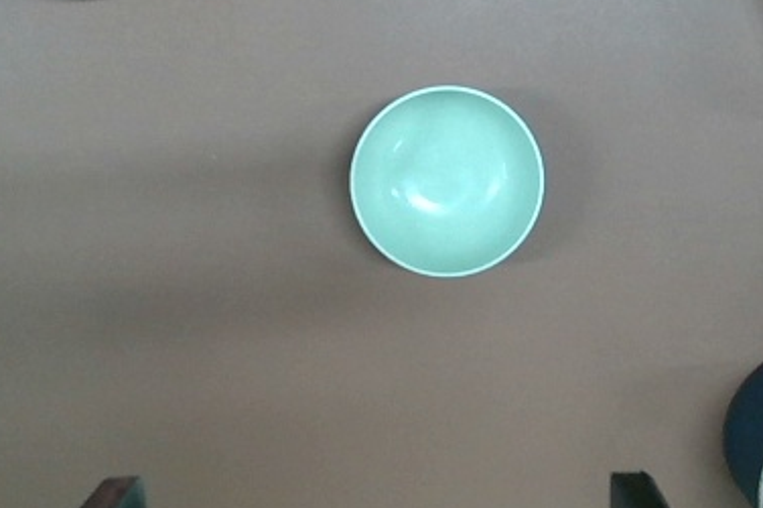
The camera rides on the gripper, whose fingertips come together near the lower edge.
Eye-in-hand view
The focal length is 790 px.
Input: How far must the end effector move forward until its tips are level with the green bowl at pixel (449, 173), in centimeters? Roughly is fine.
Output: About 43 cm
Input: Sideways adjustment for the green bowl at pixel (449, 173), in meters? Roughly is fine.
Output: Right: 0.03 m
